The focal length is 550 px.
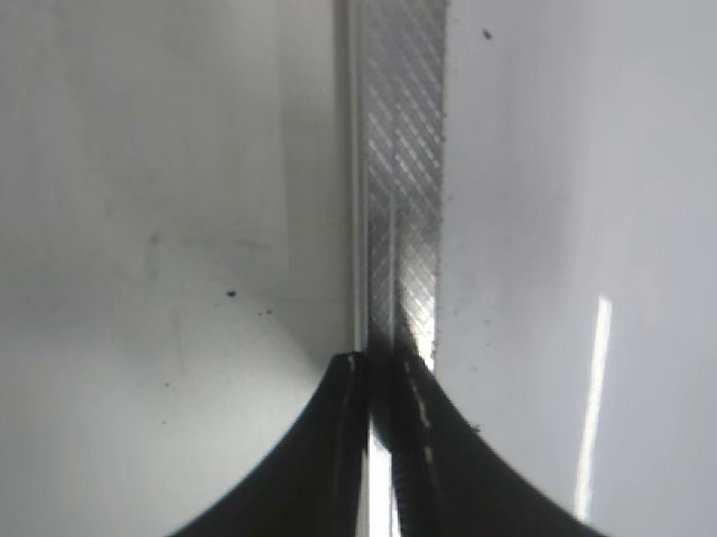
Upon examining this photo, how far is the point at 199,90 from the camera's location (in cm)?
10.6

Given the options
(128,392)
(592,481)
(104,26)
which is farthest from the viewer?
(592,481)

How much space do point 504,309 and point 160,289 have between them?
0.076 m

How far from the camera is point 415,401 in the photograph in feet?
0.310

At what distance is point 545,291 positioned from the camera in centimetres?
12.8

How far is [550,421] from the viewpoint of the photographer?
14.0 centimetres

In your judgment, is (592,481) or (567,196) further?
(592,481)

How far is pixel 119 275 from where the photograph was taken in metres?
0.114

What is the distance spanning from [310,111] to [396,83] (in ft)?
0.059

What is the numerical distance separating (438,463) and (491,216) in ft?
0.195

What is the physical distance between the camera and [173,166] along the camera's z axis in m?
0.109

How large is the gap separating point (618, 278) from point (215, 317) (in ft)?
0.308

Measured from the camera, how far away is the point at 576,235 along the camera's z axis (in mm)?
126

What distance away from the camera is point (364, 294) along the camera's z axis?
0.383 ft

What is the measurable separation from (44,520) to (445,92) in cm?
12.9

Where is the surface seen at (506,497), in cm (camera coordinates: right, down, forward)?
(1.8, 3.1, 6.9)

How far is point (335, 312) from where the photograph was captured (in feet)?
0.406

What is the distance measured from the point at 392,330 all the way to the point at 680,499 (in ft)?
0.358

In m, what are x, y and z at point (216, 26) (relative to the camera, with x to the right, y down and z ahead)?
(-0.026, -0.042, 0.104)

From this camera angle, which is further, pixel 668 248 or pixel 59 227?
pixel 668 248

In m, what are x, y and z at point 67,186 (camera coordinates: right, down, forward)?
(-0.056, -0.012, 0.107)

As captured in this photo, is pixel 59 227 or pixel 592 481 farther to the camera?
pixel 592 481

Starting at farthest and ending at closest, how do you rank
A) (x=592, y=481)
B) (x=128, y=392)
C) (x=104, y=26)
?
(x=592, y=481)
(x=128, y=392)
(x=104, y=26)
